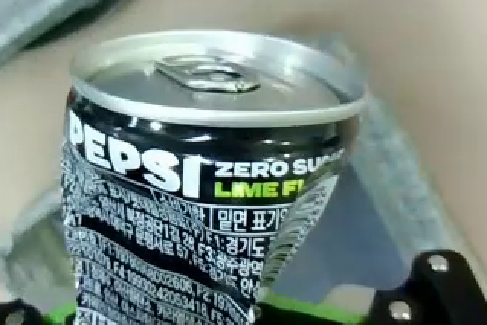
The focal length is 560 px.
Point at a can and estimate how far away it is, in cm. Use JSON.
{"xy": [209, 138], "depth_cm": 8.2}
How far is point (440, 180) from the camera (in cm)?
30.4
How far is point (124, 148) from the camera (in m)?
0.086
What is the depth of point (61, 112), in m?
0.348
